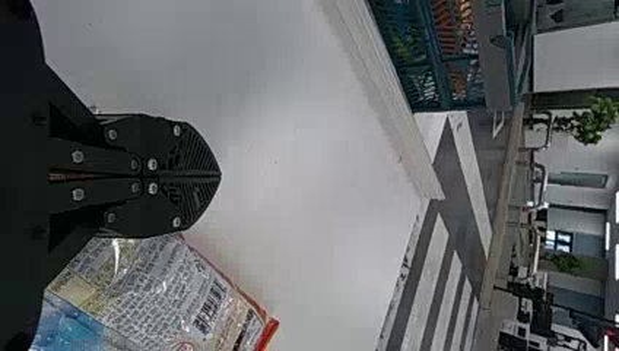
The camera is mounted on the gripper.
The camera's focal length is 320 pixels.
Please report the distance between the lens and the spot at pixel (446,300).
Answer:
The depth is 371.6 centimetres.
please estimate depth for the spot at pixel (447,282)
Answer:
I'd say 369.8 centimetres.
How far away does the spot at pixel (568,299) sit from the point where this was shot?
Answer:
The camera is 1092.3 centimetres from the spot at pixel (568,299).
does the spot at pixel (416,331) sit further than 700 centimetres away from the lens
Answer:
No
